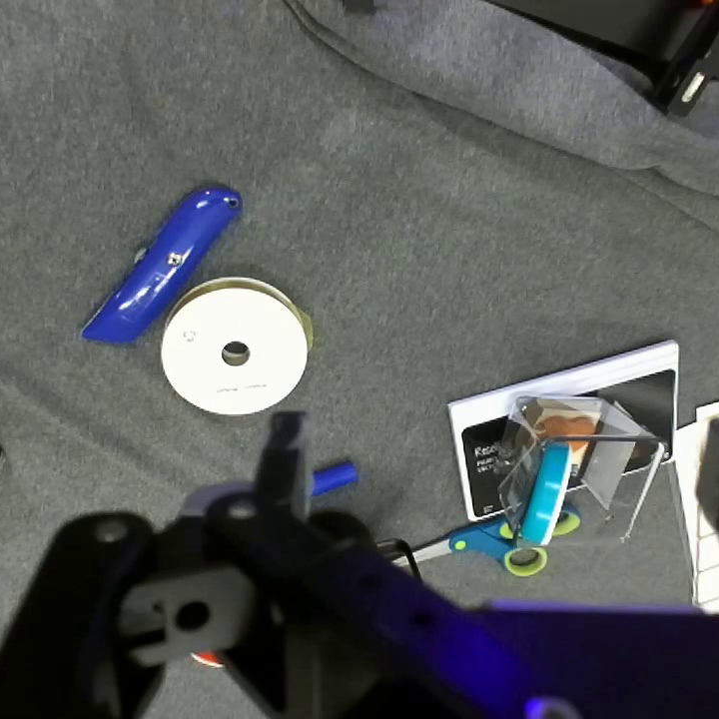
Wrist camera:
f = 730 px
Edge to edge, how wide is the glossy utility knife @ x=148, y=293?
Best guess: 3.3 cm.
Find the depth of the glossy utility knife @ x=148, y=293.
About 49.1 cm from the camera.
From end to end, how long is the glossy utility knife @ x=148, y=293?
Somewhere around 13.5 cm.
